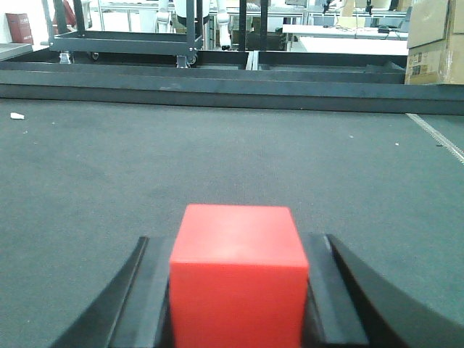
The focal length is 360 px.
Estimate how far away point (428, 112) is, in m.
0.95
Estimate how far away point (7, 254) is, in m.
0.45
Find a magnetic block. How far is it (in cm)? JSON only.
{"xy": [239, 264], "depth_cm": 8.3}
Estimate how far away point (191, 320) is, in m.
0.09
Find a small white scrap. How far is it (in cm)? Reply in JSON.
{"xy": [15, 116], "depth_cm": 88.6}
